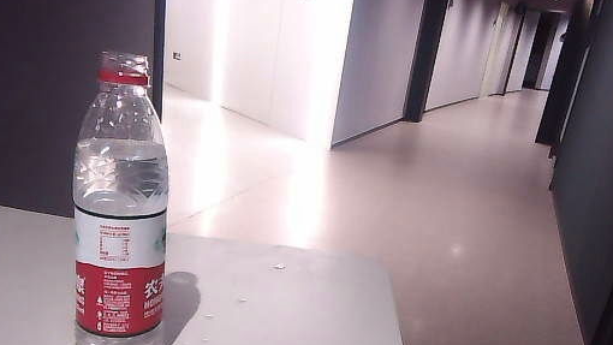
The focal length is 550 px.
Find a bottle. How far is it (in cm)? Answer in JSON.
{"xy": [120, 160], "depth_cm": 35.0}
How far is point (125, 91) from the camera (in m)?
0.355
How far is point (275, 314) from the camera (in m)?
0.525
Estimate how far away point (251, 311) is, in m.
0.523
